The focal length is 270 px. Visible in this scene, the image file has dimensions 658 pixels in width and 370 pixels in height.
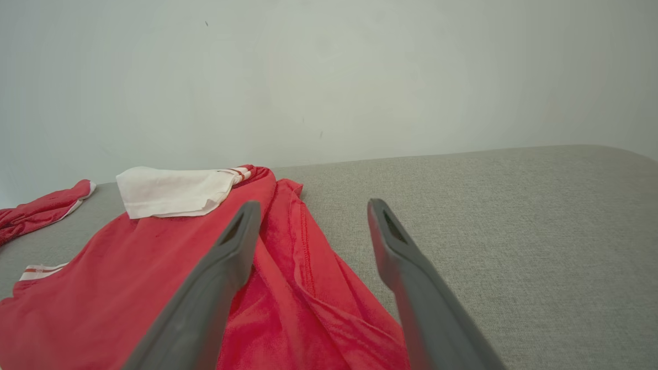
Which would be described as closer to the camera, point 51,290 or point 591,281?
point 591,281

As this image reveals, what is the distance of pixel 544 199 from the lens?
27.7 centimetres

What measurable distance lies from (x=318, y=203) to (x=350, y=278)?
0.131 m

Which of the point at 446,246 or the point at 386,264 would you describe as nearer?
the point at 386,264

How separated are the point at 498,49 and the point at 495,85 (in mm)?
60

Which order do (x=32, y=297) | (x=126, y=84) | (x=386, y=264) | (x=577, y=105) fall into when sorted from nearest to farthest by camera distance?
(x=386, y=264)
(x=32, y=297)
(x=577, y=105)
(x=126, y=84)

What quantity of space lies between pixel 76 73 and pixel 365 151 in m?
0.694

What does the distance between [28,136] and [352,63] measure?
2.995 ft

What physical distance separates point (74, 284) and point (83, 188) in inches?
12.81

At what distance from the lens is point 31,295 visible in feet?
0.797

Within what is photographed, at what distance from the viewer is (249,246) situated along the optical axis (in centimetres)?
9.2

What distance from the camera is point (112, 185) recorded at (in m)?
0.506

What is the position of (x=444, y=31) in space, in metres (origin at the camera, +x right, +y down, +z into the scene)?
(0.197, -0.263, 0.478)

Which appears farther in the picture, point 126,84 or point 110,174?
point 110,174

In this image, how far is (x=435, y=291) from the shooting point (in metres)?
0.074

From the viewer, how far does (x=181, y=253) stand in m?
0.251

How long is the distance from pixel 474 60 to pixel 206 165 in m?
0.608

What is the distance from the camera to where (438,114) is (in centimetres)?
53.7

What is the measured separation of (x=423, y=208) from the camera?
286 mm

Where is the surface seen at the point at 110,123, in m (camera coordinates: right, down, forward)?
(-0.540, -0.152, 0.658)

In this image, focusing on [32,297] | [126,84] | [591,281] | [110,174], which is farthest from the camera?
[110,174]

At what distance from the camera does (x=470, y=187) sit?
312 millimetres

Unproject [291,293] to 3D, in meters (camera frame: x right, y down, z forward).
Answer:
(-0.027, 0.079, 0.193)
